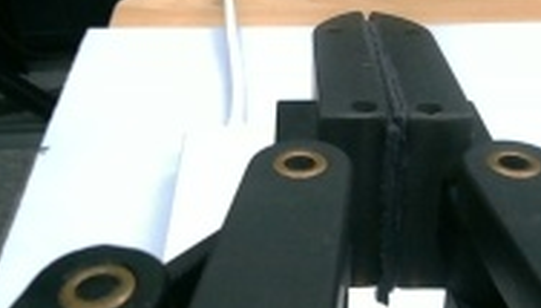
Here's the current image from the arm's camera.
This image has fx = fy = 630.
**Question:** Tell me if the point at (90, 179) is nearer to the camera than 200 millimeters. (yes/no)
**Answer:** No.

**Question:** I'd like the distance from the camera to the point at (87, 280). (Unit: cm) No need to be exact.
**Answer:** Close to 6 centimeters.

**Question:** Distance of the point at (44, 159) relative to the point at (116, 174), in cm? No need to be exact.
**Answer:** Best guess: 4 centimeters.

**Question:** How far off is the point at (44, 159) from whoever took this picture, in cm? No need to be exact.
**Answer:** Approximately 32 centimeters.

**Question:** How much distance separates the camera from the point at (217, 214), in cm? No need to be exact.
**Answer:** That's 25 centimeters.

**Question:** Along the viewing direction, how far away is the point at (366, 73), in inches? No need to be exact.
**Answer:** About 4 inches.

